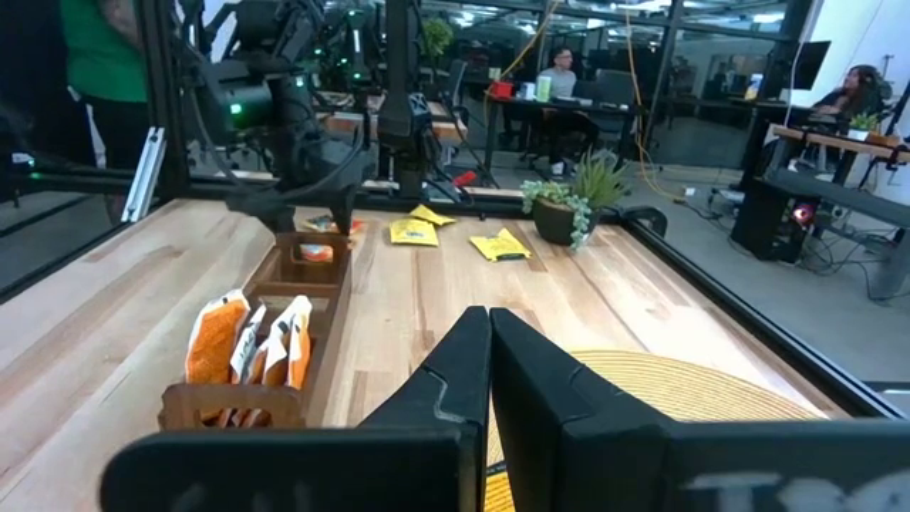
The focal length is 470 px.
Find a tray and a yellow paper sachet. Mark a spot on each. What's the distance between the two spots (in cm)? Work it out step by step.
Tray: pixel (282, 403), depth ≈ 22.9 cm
Yellow paper sachet: pixel (413, 232), depth ≈ 65.2 cm
Difference in the image plane ≈ 10.9 cm
Depth difference = 65.2 - 22.9 = 42.3 cm
Straight-line distance = sqrt(difference in the image plane^2 + depth difference^2) = sqrt(10.9^2 + 42.3^2) = 43.7 cm
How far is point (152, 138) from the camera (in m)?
0.669
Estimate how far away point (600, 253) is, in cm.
65.7
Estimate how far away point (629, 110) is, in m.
4.424
